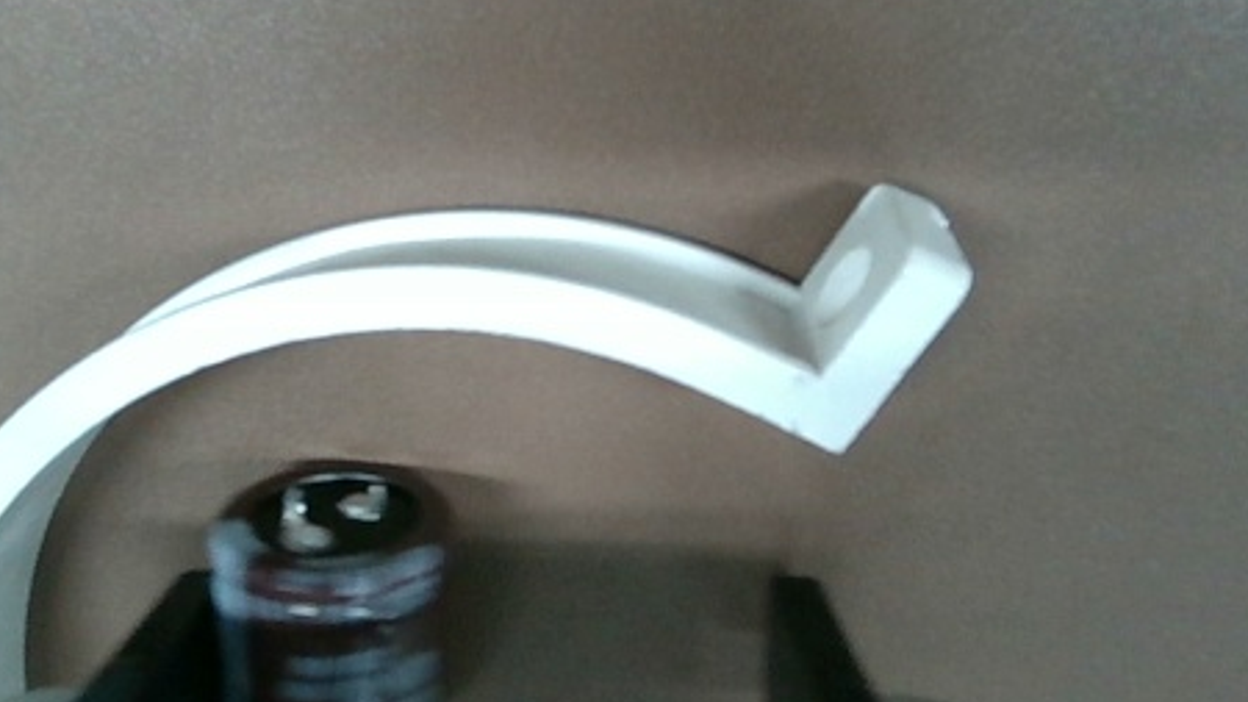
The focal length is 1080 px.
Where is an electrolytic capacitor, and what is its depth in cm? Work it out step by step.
Pixel: (339, 678)
Edges: (223, 677), (442, 677)
Span in pixels = 442 − 223 = 219 px
Physical span ≈ 2.7 cm
Distance = focal length × physical span ÷ span in pixels = 1080 × 2.7 ÷ 219 = 13.3 cm
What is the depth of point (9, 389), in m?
0.15
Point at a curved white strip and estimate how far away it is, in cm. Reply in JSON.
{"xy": [506, 281], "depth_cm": 11.7}
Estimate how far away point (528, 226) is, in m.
0.14
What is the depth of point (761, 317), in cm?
12.6
